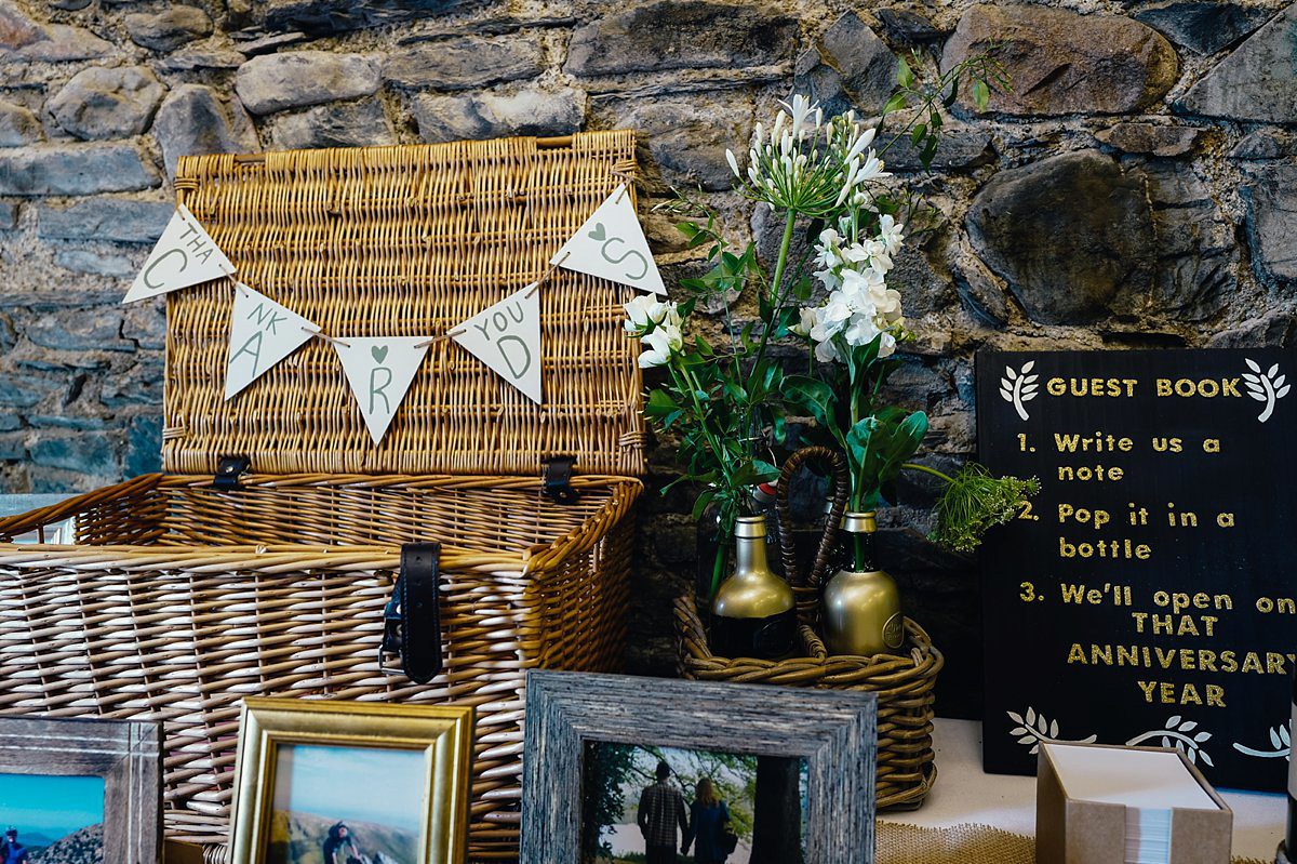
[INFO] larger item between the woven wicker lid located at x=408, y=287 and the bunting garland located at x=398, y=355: bunting garland
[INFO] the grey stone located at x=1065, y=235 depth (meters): 1.151
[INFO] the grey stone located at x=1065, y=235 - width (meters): 0.198
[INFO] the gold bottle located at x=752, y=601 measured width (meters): 0.070
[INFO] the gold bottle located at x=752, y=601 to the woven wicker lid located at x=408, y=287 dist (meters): 0.568
